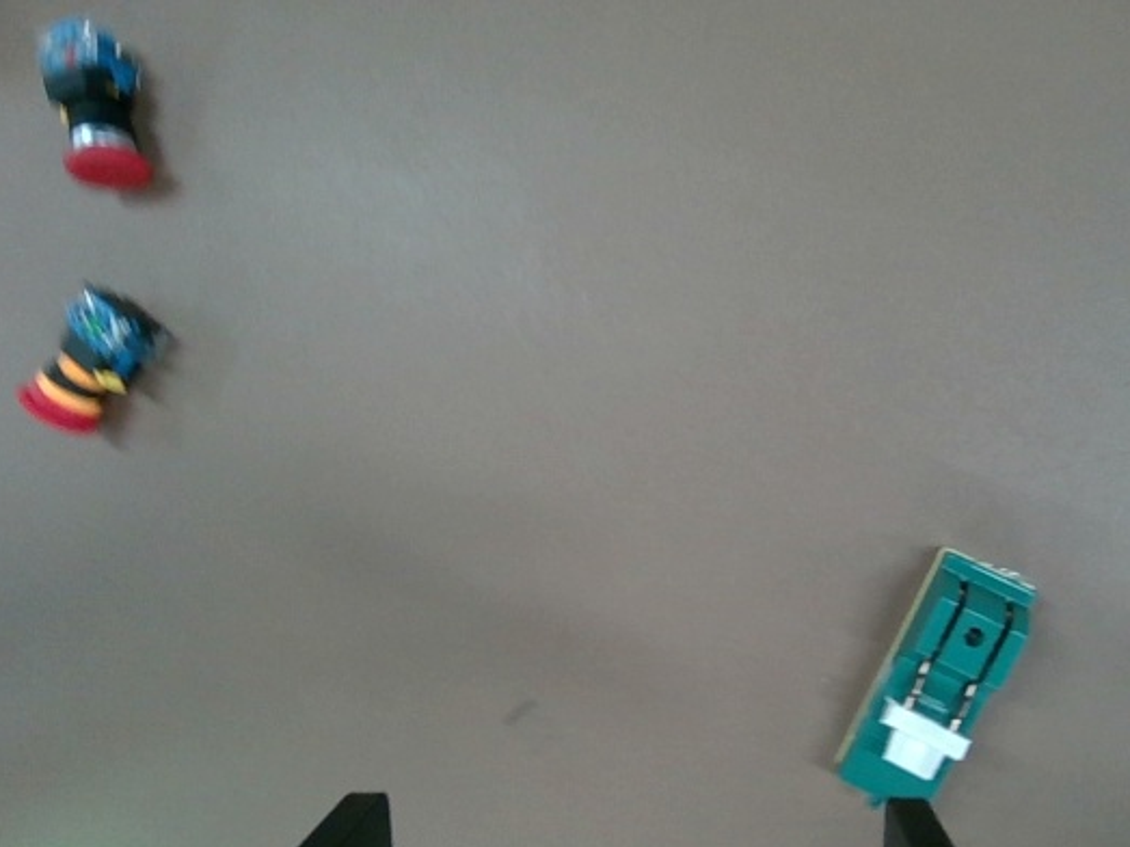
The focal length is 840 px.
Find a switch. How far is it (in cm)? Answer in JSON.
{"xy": [943, 673], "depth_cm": 37.1}
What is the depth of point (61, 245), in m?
0.465
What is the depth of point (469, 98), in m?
0.425
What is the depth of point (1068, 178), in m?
0.385
